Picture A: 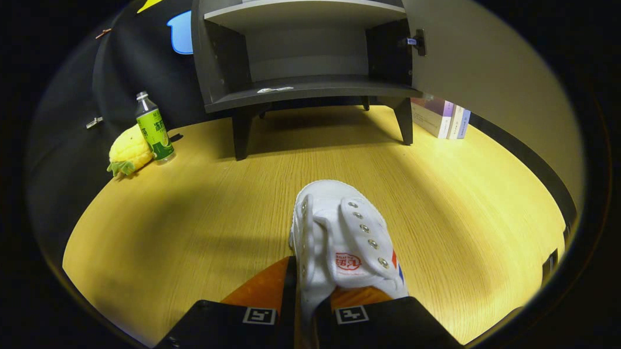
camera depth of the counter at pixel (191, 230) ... 20.5 centimetres
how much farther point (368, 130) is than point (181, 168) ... 6.9 centimetres
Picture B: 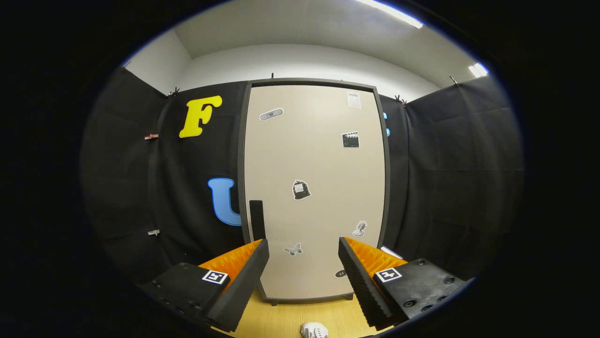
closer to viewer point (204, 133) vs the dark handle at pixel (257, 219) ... the dark handle at pixel (257, 219)
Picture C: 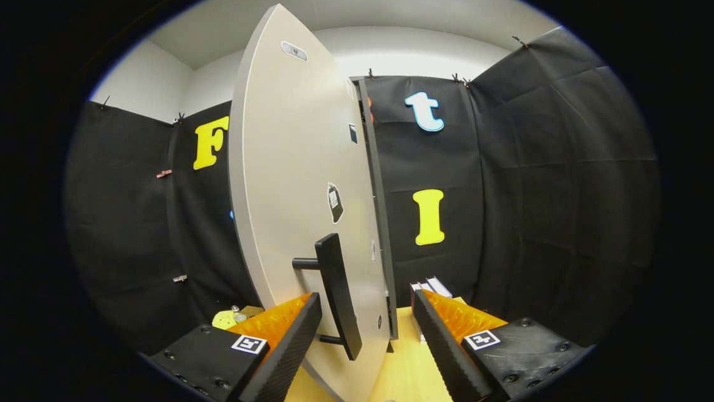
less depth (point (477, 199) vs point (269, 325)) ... point (269, 325)
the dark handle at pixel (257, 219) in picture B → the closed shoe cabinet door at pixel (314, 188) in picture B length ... 16.4 centimetres
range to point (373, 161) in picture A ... 30.2 centimetres
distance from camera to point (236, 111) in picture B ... 76.3 centimetres
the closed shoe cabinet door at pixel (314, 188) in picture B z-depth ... 35.2 centimetres
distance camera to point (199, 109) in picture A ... 57.2 centimetres
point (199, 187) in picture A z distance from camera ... 28.1 centimetres
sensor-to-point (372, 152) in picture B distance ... 35.8 centimetres
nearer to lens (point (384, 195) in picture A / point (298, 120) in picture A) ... point (384, 195) in picture A
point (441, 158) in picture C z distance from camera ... 94.9 centimetres
